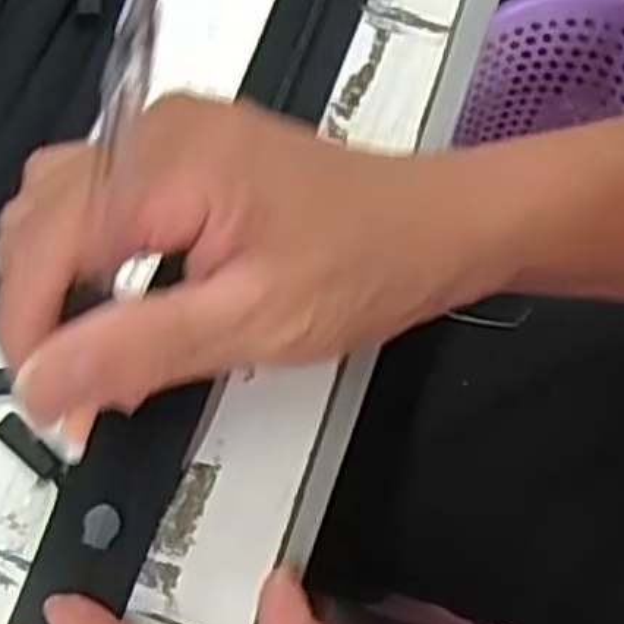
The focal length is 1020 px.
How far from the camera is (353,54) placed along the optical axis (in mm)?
378

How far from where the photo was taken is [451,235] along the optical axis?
267 mm

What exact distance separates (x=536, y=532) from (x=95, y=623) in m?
0.217

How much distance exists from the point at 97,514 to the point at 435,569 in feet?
0.700

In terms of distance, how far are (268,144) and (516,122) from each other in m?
0.907

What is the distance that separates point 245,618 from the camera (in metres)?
0.292

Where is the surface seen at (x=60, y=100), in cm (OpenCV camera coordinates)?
(-8.7, -7.2, 35.7)

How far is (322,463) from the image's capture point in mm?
315

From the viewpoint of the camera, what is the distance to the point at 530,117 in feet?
3.679

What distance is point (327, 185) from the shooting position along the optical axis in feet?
0.834

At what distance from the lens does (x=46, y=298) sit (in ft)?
0.747

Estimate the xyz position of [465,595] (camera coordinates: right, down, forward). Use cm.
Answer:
(7.0, 13.1, 47.0)

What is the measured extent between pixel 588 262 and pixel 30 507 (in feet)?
0.581

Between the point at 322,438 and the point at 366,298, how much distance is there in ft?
0.256

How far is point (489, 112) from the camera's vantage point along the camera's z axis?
110.4 centimetres

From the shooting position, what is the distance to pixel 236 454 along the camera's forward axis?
1.024ft

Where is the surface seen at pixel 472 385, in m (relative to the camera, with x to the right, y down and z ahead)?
(0.064, 0.031, 0.426)
